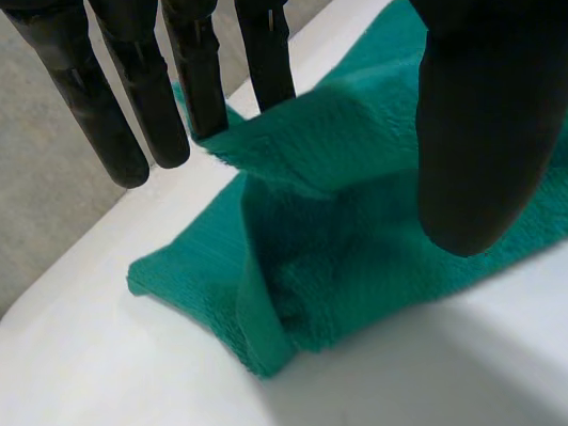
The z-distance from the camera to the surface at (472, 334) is 18 centimeters.
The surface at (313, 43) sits 61 centimeters from the camera.
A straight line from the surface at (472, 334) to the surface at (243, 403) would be 12 centimeters long.
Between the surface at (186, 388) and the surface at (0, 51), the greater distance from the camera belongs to the surface at (0, 51).
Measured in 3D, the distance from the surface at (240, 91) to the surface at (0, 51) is 34 centimeters.
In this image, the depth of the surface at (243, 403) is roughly 22 centimeters.
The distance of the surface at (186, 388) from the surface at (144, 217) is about 32 centimeters.
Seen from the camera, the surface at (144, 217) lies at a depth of 53 centimeters.
